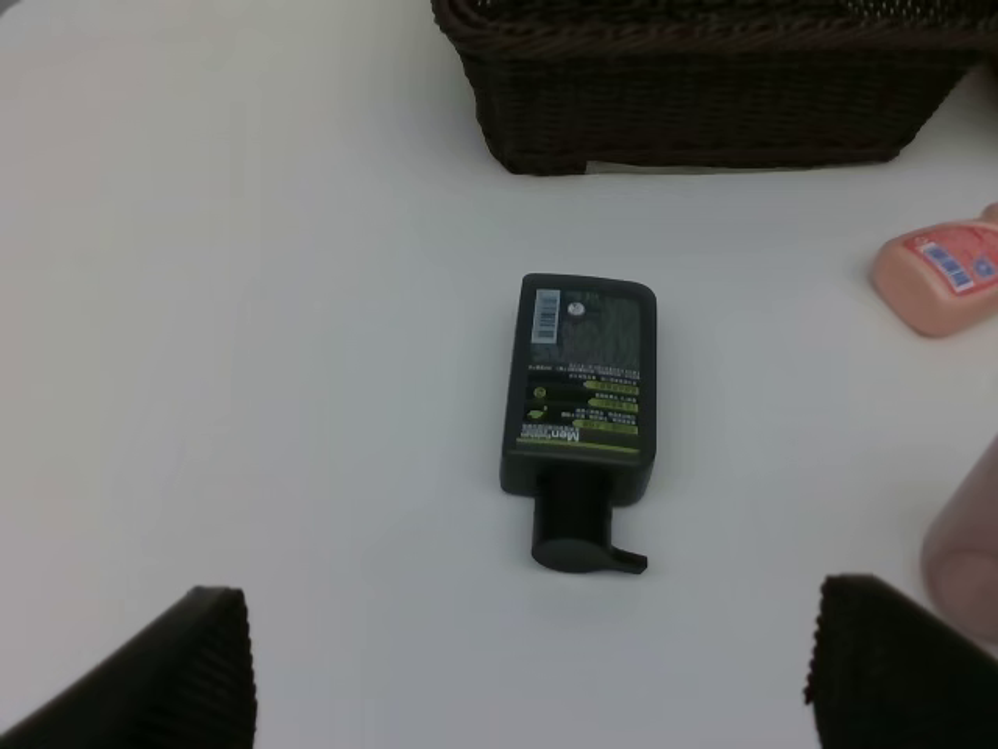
> Depth check: which is nearer the camera, the cup at 966,539 or the pink bottle at 941,275?
the cup
> I'm about to grab the pump bottle at 580,387. How wide is it?
roughly 6.3 cm
> Work out how far the pump bottle at 580,387 is from the camera's viewpoint.
roughly 40.4 cm
